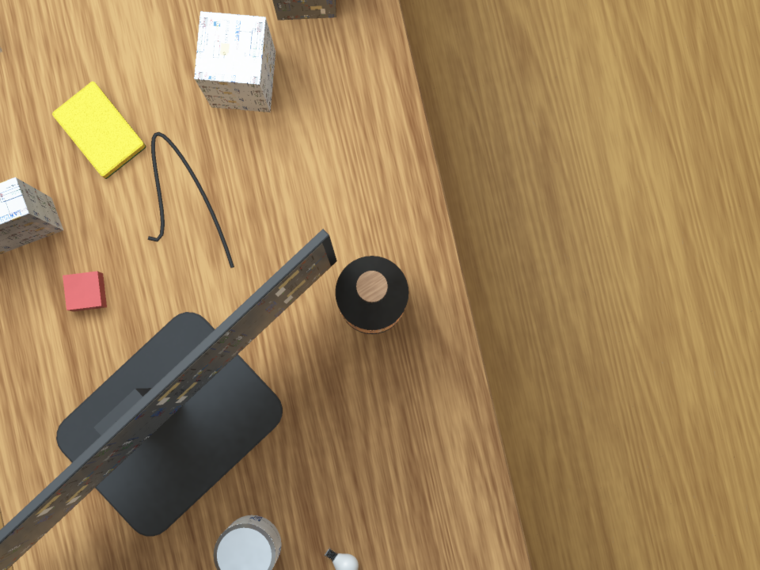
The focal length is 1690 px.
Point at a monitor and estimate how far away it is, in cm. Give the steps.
Location: (184, 437)
Opposite edges: (127, 361), (228, 470)
Size in pixels = √((228 − 127)² + (470 − 361)²) = 149 px
True size ≈ 16.8 cm
Distance = focal length × true size ÷ size in pixels = 1690 × 16.8 ÷ 149 = 190.6 cm
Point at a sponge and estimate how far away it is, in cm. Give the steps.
Location: (99, 130)
Opposite edges: (72, 96), (125, 163)
Size in pixels = √((125 − 72)² + (163 − 96)²) = 85 px
True size ≈ 9.7 cm
Distance = focal length × true size ÷ size in pixels = 1690 × 9.7 ÷ 85 = 192.9 cm
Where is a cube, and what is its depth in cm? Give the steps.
Location: (85, 291)
Opposite edges: (65, 293), (104, 289)
Size in pixels = √((104 − 65)² + (293 − 289)²) = 39 px
True size ≈ 4.4 cm
Distance = focal length × true size ÷ size in pixels = 1690 × 4.4 ÷ 39 = 190.7 cm
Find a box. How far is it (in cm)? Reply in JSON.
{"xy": [235, 61], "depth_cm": 175.5}
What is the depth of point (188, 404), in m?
1.909
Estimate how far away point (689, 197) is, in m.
2.578
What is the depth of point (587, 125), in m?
2.583
